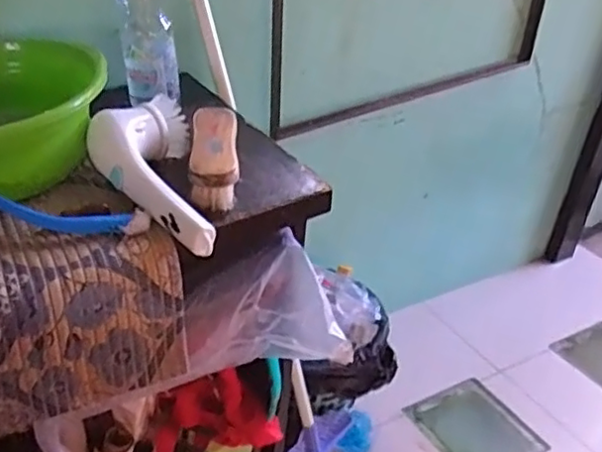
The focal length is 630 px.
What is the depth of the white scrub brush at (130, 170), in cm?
65.9
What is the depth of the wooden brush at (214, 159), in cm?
68.0
